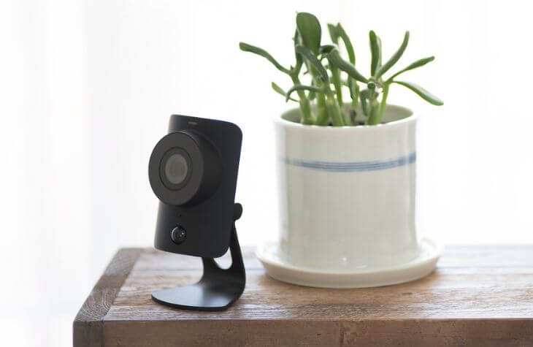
Q1. Would you say the white ceramic pot is wider than 50 mm?
A1. yep

Q2. For a two-finger grasp, how wide is the black security camera?
A2. Close to 54 mm.

Q3. What is the Euclidean distance between the succulent plant at (x=339, y=77) and the white ceramic pot at (x=347, y=196)?
A3. Roughly 84 mm.

Q4. How long is the succulent plant at (x=339, y=77) in actual size?
A4. I'd say 144 mm.

Q5. What distance separates the camera lens ring at (x=197, y=165) from the ceramic saucer at (x=349, y=277)?
A5. 133 mm

Q6. Determine the length of the ceramic saucer.
A6. Around 116 mm long.

Q7. Determine whether the camera lens ring at (x=197, y=165) is wider than 23 mm.
A7. yep

